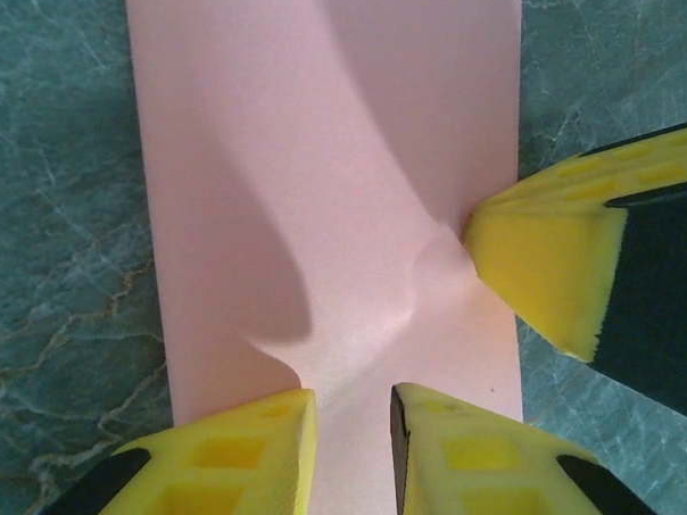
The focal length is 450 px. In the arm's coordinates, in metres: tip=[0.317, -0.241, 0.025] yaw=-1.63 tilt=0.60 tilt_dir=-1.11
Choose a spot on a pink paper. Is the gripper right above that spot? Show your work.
Pink paper: at (329, 110)
Going straight down, the gripper lands at: (322, 385)
Gap right in the image: about 0.002 m
Gap up in the image: about 0.062 m
Image right, in the arm's axes = (cos(yaw), sin(yaw)) = (cos(-1.63), sin(-1.63)) = (-0.059, -0.998)
Image up, in the arm's axes = (-sin(yaw), cos(yaw)) = (0.998, -0.059)
Move = gap right * image right + gap up * image up = 0.002 * (-0.059, -0.998) + 0.062 * (0.998, -0.059) = (0.062, -0.006) m
Goal = tip + move = (0.317, -0.241) + (0.062, -0.006) = (0.379, -0.247) m
Distance to move = sqrt(0.062^2 + (-0.006)^2) = 0.062 m
Lined up (within 0.02 m)? 0.062 >= 0.02, so no
